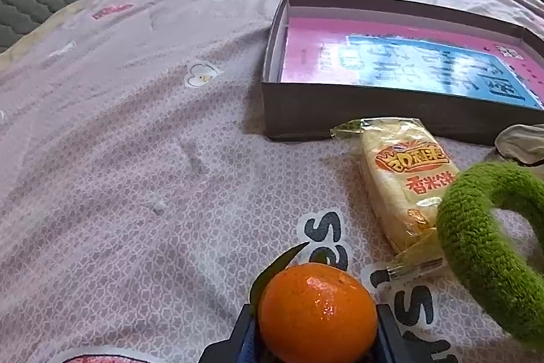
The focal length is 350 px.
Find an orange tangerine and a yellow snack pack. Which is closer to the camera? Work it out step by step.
Orange tangerine: pixel (318, 317), depth ≈ 9.5 cm
Yellow snack pack: pixel (407, 182), depth ≈ 13.9 cm
Comparison: 9.5 < 13.9
Closer: orange tangerine
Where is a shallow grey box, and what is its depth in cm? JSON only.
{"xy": [415, 109], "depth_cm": 18.7}
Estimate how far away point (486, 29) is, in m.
0.338
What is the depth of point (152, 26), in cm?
31.3
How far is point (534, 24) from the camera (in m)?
0.421
